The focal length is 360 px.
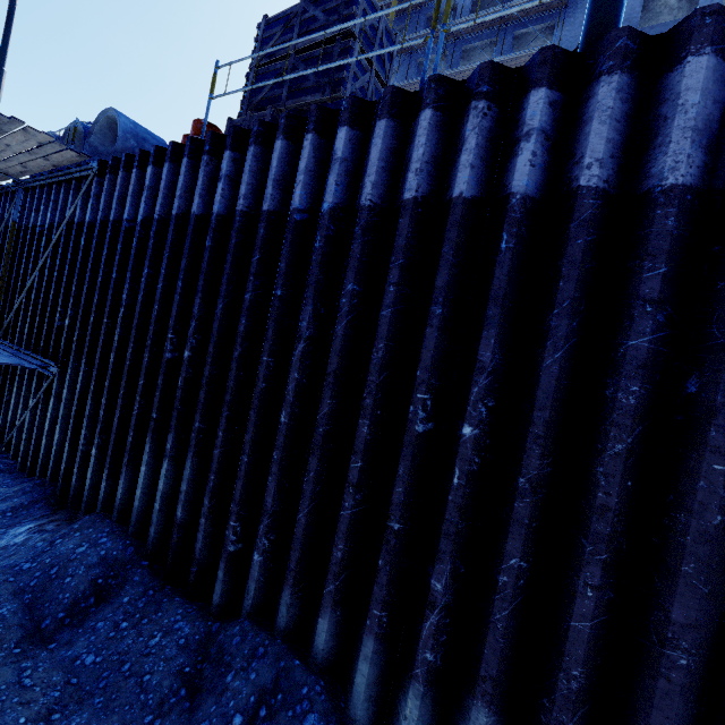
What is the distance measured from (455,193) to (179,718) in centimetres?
545

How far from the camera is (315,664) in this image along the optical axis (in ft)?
11.7

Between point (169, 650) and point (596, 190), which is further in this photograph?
point (169, 650)

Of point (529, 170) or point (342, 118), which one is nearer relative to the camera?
point (529, 170)

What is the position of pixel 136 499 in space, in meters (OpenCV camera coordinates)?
(-3.34, 2.02, 5.36)

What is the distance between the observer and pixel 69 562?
4844 millimetres

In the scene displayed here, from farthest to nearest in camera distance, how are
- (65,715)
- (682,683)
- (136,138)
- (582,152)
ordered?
(136,138)
(65,715)
(582,152)
(682,683)

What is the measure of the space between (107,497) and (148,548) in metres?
1.44

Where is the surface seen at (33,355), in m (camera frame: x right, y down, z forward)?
(-6.81, -0.15, 7.50)

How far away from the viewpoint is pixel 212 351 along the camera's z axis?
15.8 ft

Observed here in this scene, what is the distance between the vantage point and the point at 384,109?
3768 mm

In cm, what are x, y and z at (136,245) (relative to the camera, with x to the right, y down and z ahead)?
(-379, -197, 609)

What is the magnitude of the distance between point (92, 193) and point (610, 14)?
335 inches

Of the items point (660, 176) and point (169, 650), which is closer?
point (660, 176)

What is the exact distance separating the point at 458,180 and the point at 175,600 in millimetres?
5760

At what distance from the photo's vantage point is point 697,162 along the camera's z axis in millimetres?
2482

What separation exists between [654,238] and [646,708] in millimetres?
3083

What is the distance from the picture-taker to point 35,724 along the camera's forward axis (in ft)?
10.7

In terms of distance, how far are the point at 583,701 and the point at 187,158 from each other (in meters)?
7.56

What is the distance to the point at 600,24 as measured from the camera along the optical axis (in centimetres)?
346

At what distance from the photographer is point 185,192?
557 cm

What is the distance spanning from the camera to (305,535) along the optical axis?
149 inches

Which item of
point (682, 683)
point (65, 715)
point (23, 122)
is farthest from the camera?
point (23, 122)
